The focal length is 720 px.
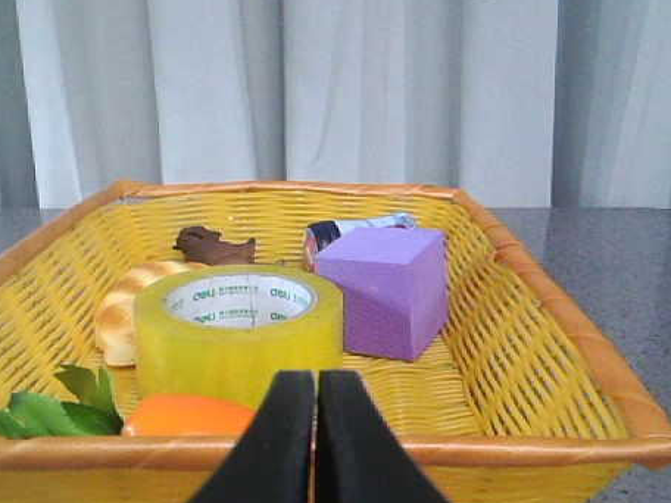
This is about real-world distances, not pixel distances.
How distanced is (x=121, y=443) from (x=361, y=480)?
0.146 m

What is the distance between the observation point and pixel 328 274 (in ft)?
1.343

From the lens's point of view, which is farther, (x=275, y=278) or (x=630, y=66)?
(x=630, y=66)

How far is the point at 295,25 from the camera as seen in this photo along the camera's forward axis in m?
0.676

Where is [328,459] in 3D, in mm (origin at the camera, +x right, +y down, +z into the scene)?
(-1, 26, 89)

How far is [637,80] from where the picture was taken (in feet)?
2.229

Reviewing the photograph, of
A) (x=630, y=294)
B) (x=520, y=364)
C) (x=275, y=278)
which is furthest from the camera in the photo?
(x=630, y=294)

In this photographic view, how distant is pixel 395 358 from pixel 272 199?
198 millimetres

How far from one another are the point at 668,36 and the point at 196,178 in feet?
1.511

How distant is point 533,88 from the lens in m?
0.700

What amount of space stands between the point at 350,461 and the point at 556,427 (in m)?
0.223

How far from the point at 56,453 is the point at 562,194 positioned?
0.646 m

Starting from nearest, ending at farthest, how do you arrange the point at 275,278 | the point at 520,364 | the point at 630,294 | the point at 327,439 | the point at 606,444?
the point at 327,439 → the point at 606,444 → the point at 520,364 → the point at 275,278 → the point at 630,294

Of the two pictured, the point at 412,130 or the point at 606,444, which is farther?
the point at 412,130

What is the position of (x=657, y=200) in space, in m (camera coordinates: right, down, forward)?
(0.320, -0.051, 0.736)

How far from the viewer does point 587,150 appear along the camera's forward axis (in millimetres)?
728

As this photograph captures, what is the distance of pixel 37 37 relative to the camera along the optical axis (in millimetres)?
675

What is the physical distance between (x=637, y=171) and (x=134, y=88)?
1.643 feet

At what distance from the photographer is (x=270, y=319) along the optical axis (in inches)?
16.33

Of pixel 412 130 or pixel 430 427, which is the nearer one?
pixel 430 427

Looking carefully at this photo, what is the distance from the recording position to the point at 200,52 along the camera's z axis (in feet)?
2.231

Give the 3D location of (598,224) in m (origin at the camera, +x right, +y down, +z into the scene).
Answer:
(0.246, -0.026, 0.691)

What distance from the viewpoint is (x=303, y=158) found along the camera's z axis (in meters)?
0.726
